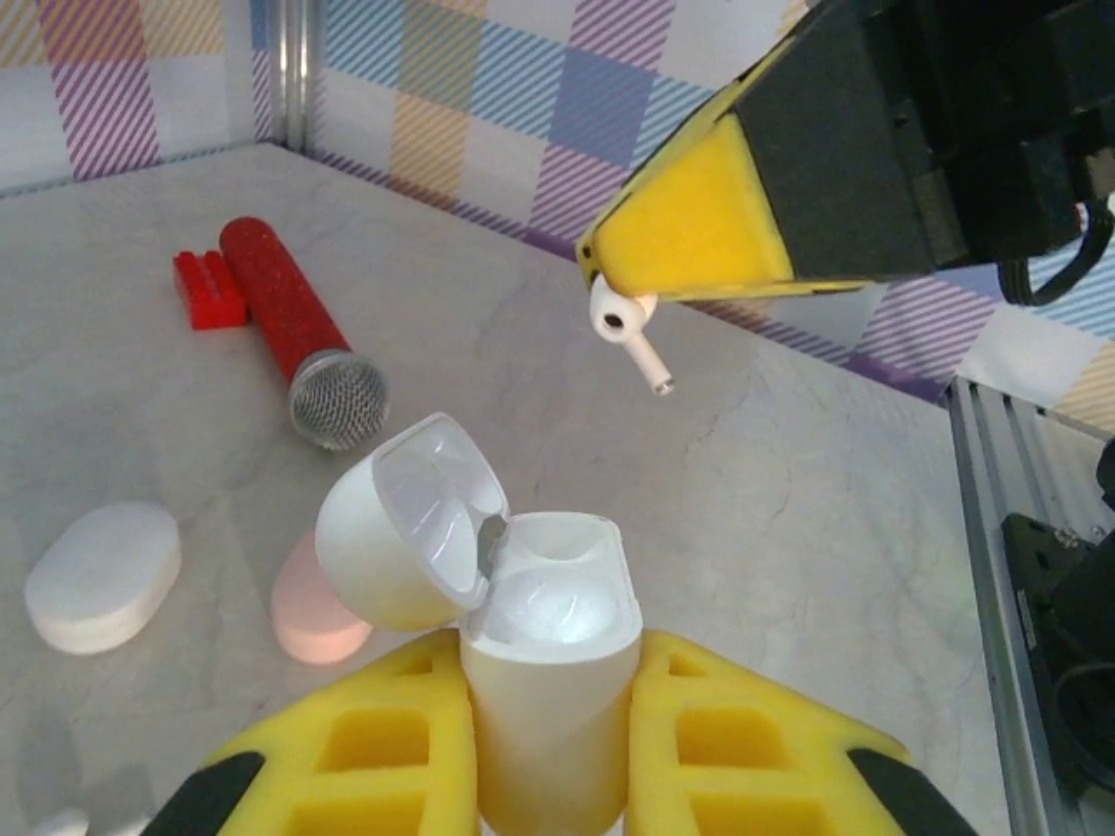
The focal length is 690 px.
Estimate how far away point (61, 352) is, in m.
0.377
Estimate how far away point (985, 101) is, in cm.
13.8
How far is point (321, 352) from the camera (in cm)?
35.5
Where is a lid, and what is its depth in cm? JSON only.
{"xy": [412, 523], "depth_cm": 7.6}
